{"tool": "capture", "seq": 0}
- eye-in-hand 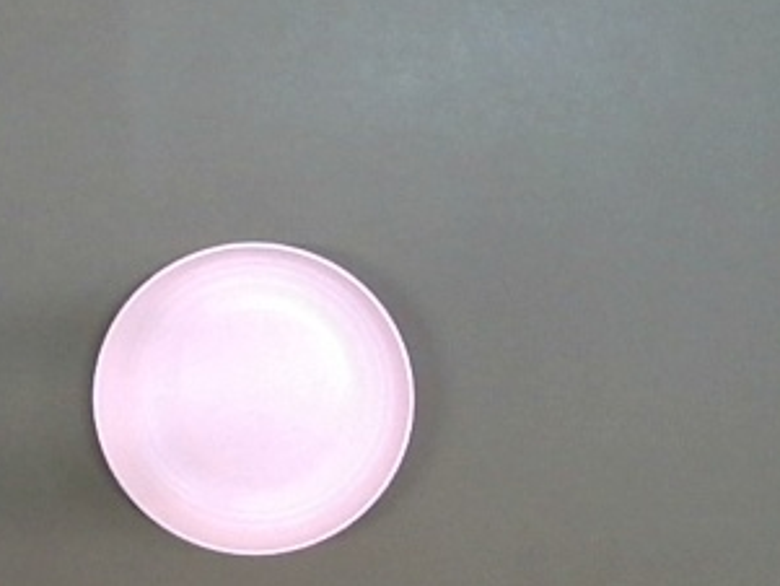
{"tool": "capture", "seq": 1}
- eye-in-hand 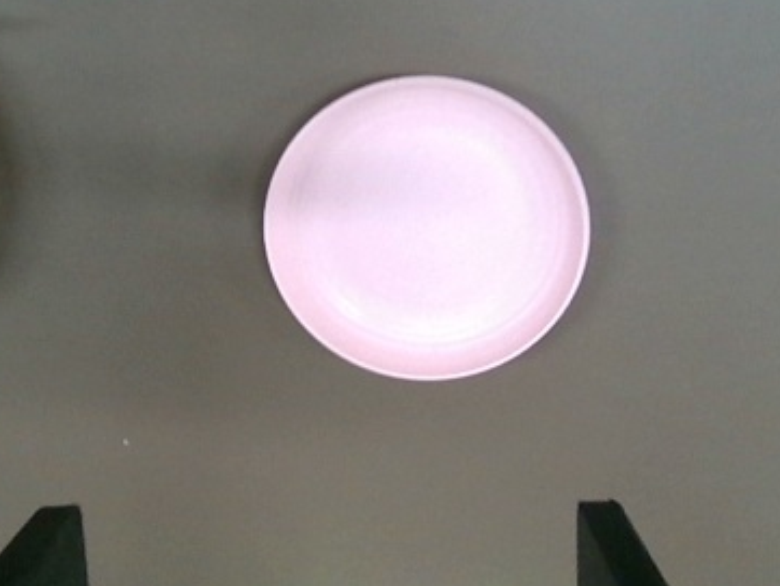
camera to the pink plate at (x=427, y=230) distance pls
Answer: approx. 52.4 centimeters
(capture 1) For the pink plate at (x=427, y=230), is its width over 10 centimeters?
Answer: yes
